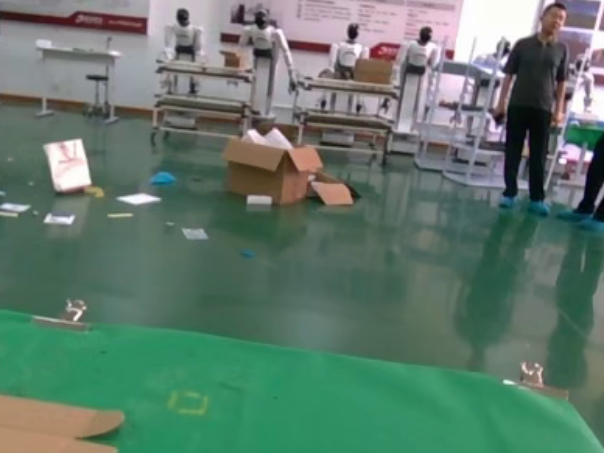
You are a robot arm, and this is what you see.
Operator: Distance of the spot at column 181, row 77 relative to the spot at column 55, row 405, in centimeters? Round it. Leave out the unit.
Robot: 613
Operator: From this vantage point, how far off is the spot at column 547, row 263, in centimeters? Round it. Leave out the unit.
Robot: 365
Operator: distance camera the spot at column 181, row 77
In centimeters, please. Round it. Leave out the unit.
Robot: 637
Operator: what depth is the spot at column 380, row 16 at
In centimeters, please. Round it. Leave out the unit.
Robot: 584
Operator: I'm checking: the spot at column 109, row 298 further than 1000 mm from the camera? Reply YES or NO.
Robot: YES
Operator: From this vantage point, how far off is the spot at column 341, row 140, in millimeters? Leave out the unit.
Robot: 6127
